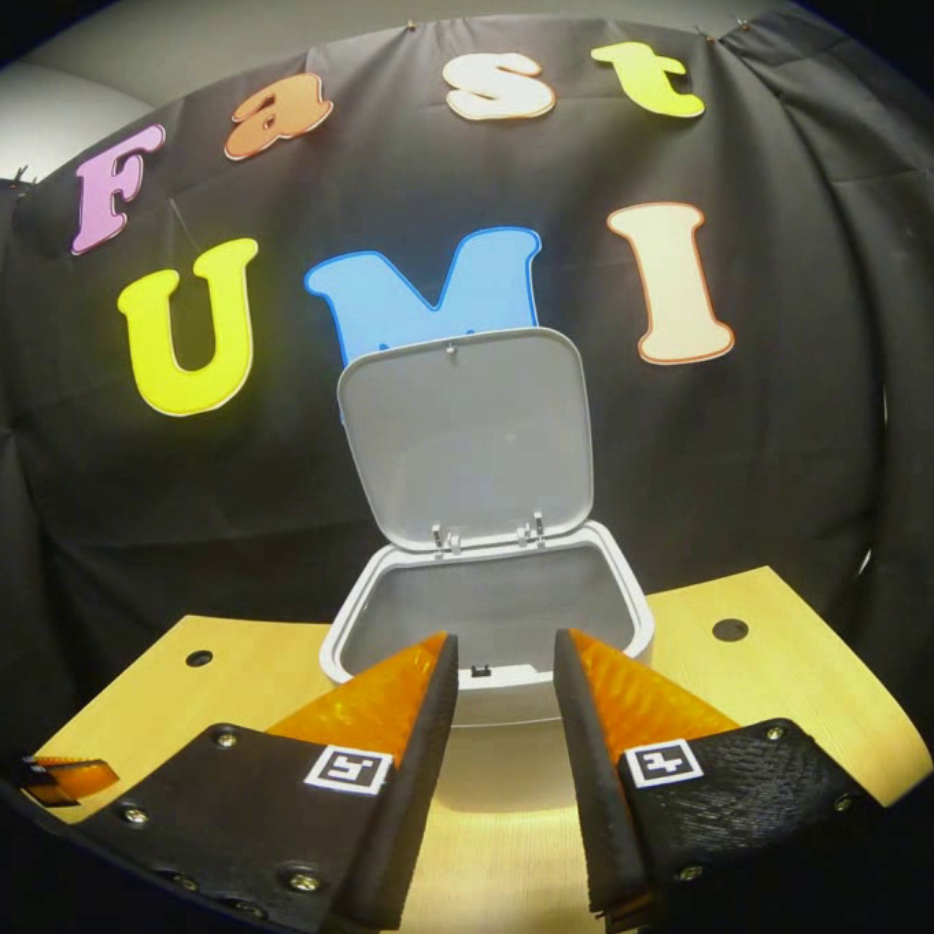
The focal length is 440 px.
For this image, determine the depth of the lid @ (464, 409). [centimetres] Roughly is fine.
33
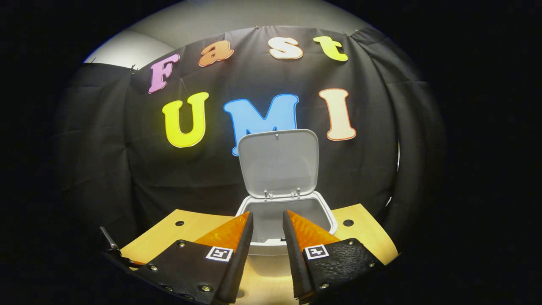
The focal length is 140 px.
For this image, determine the depth of the lid @ (277, 153). [centimetres] Roughly is fine.
31
